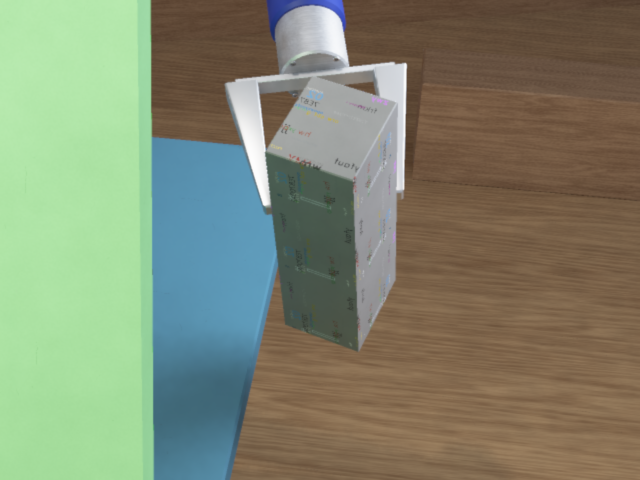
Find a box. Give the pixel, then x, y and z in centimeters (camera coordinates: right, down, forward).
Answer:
(335, 210), at (1.0, -1.9, 82.6)

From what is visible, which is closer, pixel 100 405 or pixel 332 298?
pixel 100 405

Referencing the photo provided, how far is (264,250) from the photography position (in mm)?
1168

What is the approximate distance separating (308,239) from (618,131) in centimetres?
223.5

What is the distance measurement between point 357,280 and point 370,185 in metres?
0.083

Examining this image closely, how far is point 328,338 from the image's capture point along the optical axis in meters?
0.966

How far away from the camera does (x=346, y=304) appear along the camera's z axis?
0.914 metres

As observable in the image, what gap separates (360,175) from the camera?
31.60 inches

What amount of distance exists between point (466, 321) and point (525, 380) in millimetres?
215

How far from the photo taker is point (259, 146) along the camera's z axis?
940mm

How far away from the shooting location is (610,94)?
9.720 ft

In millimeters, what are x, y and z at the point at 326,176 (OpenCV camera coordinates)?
(4, -41, 800)

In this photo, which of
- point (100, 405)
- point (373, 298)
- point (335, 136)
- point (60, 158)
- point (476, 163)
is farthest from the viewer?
point (476, 163)

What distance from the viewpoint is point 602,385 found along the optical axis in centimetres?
238.7

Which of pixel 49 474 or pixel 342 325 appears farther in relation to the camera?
pixel 342 325

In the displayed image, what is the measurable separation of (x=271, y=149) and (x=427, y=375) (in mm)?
1619

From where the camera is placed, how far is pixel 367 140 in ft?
2.659

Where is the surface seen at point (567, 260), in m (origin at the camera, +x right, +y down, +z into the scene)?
(0.552, 0.046, 2.789)
